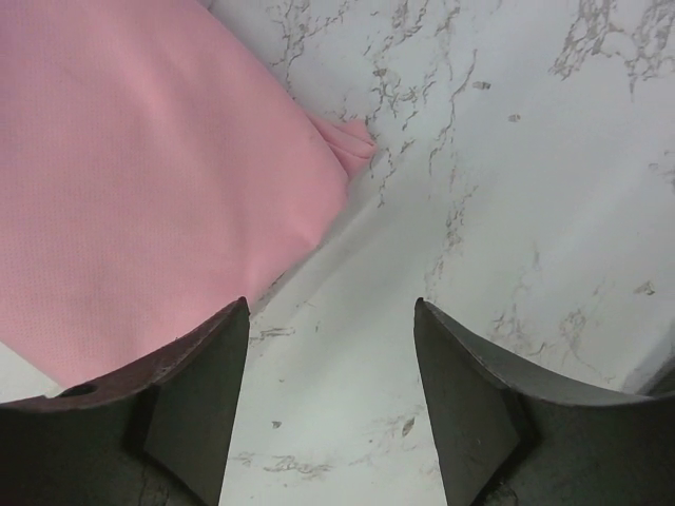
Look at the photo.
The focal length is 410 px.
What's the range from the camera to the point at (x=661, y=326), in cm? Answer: 27.1
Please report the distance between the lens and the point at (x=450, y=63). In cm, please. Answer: 21.9
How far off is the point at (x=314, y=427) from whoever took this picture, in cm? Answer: 24.5
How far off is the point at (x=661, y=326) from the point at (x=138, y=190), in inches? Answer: 12.8
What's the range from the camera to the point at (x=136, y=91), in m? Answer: 0.170
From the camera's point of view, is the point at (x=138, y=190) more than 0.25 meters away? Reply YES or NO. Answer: NO
